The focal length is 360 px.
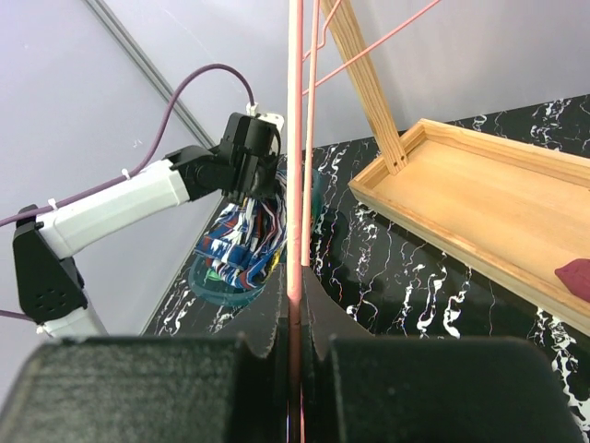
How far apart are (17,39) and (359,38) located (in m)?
0.733

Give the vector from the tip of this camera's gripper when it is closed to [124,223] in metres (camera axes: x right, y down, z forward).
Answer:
(-0.230, -0.022, 0.330)

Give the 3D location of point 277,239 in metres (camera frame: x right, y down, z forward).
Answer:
(-0.039, 0.027, 0.689)

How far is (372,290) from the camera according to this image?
0.655 meters

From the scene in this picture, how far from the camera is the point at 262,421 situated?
56 mm

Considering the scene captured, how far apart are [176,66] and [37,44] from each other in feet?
1.036

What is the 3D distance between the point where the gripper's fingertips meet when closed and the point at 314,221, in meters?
0.666

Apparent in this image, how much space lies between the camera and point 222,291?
79.4cm

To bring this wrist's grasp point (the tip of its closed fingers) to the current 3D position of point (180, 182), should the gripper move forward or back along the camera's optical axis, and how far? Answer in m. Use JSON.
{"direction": "forward", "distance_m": 0.343}

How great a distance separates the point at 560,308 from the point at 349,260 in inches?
14.03

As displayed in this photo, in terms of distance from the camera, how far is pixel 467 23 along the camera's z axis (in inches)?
26.78

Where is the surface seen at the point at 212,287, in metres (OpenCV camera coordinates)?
(-0.192, 0.138, 0.803)

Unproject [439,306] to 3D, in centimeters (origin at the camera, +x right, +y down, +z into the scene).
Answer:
(22.5, 13.0, 57.6)

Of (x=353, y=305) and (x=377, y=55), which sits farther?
(x=377, y=55)

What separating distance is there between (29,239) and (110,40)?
0.748 meters

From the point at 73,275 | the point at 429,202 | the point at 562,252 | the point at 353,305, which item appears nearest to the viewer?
the point at 73,275

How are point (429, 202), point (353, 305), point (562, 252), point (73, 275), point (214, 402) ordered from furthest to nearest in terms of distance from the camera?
1. point (429, 202)
2. point (353, 305)
3. point (562, 252)
4. point (73, 275)
5. point (214, 402)

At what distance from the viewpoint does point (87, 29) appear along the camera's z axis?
35.10 inches

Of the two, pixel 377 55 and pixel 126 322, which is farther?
pixel 126 322

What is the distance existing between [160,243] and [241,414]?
107.6 cm

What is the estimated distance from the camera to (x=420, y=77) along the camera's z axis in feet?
2.611

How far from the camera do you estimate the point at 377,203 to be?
73.5 cm

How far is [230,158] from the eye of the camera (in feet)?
1.719

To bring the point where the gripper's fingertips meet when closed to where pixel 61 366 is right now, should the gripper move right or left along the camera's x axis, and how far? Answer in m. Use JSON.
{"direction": "left", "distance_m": 0.020}

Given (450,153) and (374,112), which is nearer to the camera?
(374,112)

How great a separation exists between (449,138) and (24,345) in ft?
3.325

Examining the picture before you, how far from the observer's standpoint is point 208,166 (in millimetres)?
506
